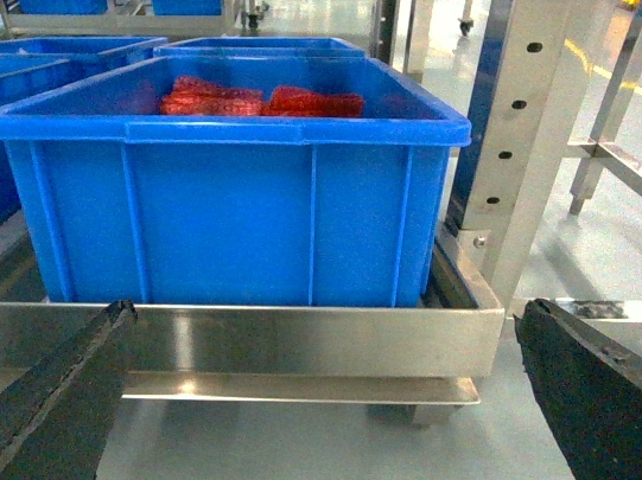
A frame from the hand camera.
(1) What is the rail at [248, 338]'s position relative to the fingertips, in the tool frame (centimeters)? Use a full sentence.
Solution: Along the gripper's own axes, the rail at [248, 338] is offset from the fingertips by 3.8 centimetres left, 21.3 centimetres down and 20.0 centimetres forward.
